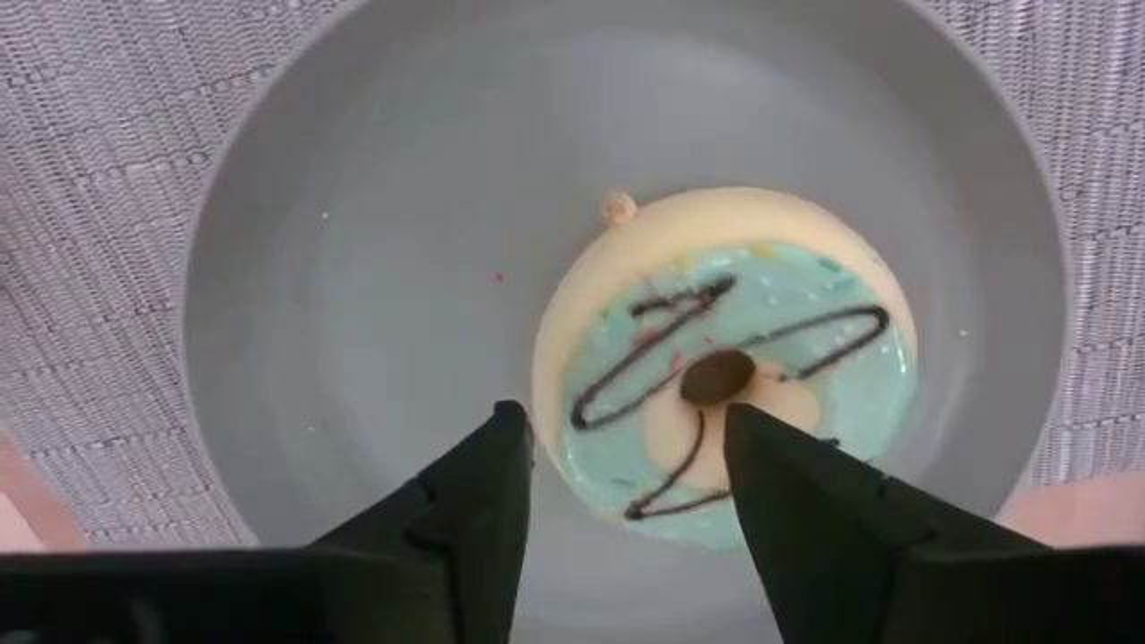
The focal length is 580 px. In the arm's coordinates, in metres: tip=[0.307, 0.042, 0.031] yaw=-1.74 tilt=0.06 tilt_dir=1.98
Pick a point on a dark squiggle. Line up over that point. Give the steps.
Dark squiggle: at (702, 297)
Where the gripper would land: (629, 415)
Gap right in the image ≈ 0.012 m
Gap up in the image ≈ 0.024 m
Image right, in the arm's axes = (cos(yaw), sin(yaw)) = (cos(-1.74), sin(-1.74)) = (-0.168, -0.986)
Image up, in the arm's axes = (-sin(yaw), cos(yaw)) = (0.986, -0.168)
Move = gap right × image right + gap up × image up = 0.012 × (-0.168, -0.986) + 0.024 × (0.986, -0.168) = (0.022, -0.016) m
Target = tip + move = (0.307, 0.042) + (0.022, -0.016) = (0.329, 0.026) m
Distance to move = √(0.022² + (-0.016)²) = 0.027 m
Lined up already (within 0.02 m)? 0.027 ≥ 0.02, so no
